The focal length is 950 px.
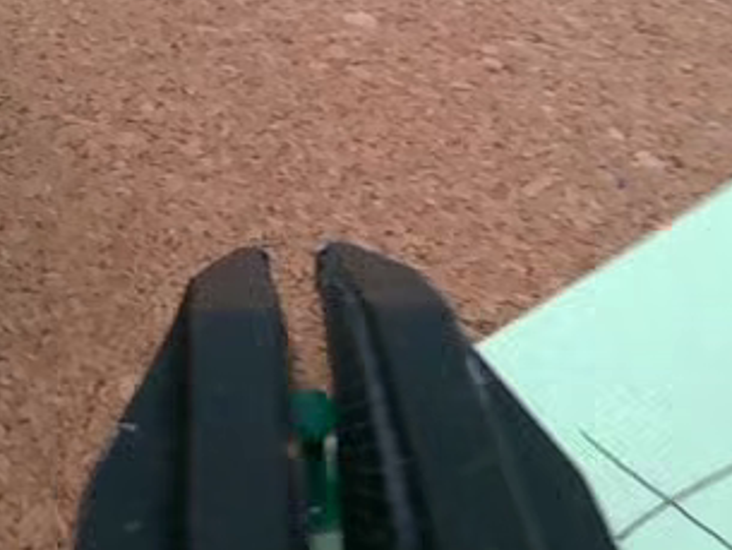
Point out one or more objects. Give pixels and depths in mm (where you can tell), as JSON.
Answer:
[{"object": "tiny green-headed pushpin", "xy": [313, 433]}, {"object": "pale green paper note", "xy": [716, 495], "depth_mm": 106}]

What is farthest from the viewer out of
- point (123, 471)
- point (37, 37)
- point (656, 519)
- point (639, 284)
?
point (37, 37)

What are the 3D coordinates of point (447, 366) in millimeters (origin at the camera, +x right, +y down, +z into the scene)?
(6, 7, 77)

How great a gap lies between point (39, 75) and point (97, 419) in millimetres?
67

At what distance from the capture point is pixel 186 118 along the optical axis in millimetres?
140

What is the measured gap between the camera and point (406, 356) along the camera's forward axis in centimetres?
7.7

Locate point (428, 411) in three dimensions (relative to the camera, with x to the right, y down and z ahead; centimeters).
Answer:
(0.4, 1.0, 7.2)

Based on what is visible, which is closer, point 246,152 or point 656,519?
point 656,519

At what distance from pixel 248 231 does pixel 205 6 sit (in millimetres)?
57

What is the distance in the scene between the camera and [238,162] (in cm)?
13.5

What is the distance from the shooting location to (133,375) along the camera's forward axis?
10.8cm

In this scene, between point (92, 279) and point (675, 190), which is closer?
point (92, 279)

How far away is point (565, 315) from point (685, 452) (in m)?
0.021

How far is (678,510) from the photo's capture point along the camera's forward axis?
0.104m

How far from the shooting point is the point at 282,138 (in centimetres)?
14.0

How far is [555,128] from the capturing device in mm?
150

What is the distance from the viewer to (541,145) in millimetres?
147

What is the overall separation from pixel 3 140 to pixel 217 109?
1.29 inches
